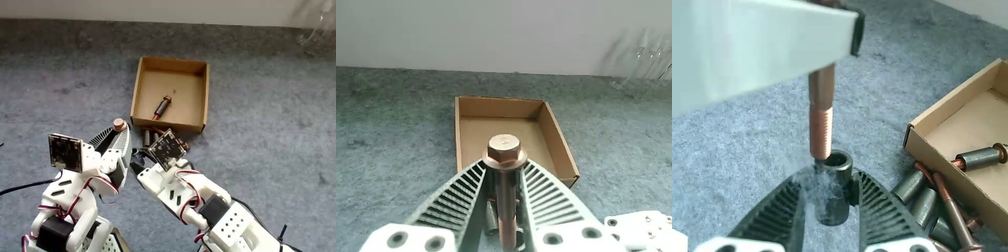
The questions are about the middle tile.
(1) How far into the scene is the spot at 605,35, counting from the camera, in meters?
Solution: 0.541 m
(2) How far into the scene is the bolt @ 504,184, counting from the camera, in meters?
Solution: 0.110 m
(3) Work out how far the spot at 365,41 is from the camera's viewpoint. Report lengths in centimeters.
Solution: 42.9 cm
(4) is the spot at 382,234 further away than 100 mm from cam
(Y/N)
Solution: N
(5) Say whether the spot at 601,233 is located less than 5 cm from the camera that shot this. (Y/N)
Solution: N
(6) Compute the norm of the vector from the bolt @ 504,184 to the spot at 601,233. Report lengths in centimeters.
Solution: 4.8 cm
